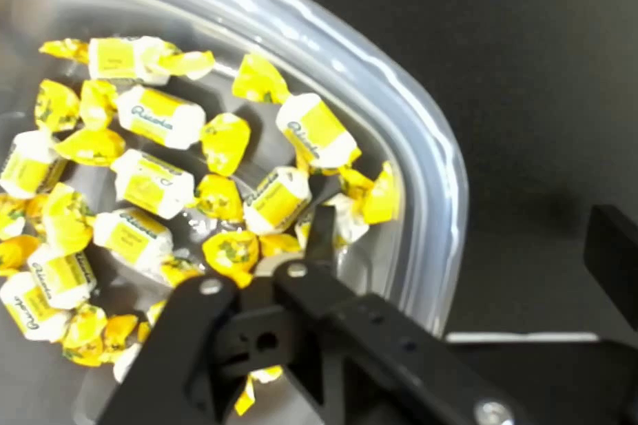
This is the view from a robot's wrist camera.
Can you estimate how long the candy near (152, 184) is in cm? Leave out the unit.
2.9
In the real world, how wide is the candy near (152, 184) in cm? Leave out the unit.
1.7
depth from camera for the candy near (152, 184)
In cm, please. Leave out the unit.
16.5
